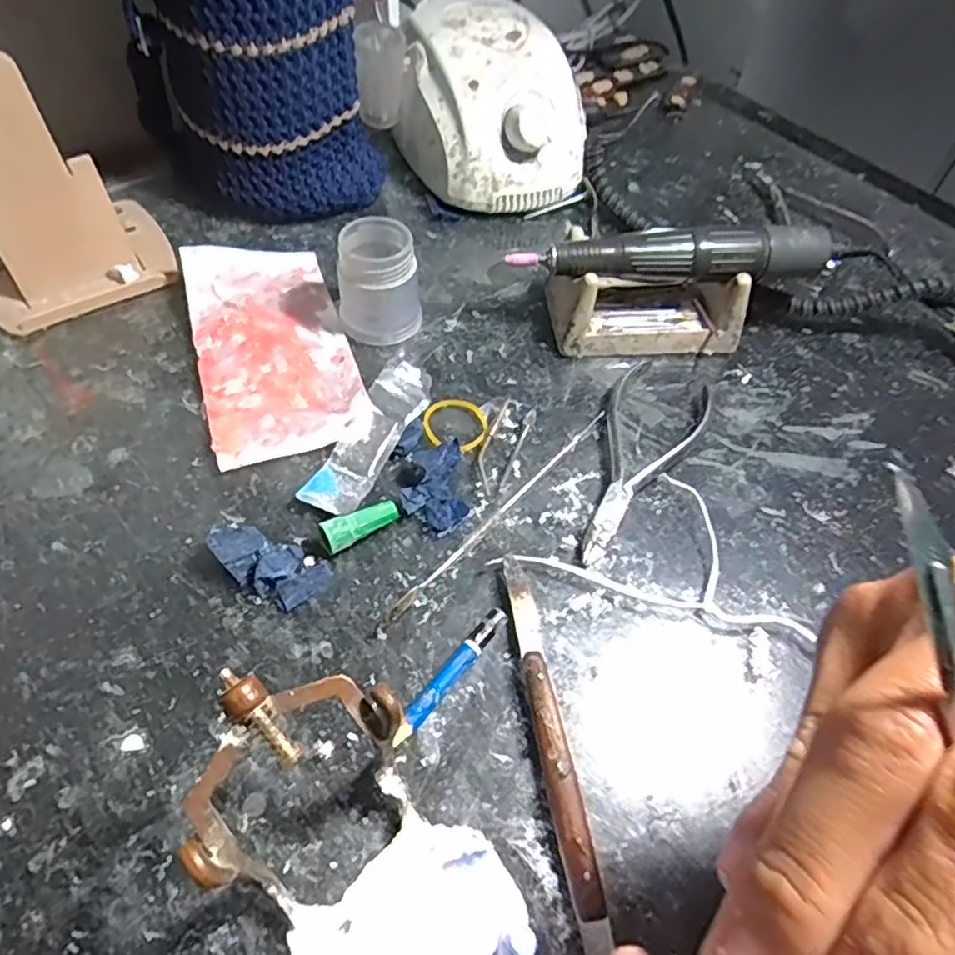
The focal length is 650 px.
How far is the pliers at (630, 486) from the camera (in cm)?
31.3
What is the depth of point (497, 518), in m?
0.288
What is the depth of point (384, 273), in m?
0.322
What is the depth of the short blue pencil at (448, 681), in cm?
24.4
